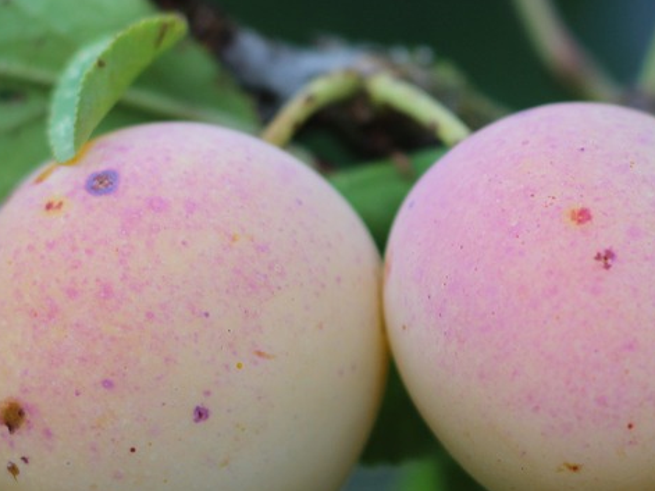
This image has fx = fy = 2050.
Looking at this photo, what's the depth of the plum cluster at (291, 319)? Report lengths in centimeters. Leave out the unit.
13.7
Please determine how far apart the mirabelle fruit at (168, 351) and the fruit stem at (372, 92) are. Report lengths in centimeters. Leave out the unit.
3.2
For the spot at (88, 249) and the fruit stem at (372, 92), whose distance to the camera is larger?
fruit stem at (372, 92)
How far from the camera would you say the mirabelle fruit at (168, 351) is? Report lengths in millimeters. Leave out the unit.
134
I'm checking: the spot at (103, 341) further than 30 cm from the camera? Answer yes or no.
No.
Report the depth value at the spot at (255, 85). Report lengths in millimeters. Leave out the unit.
164
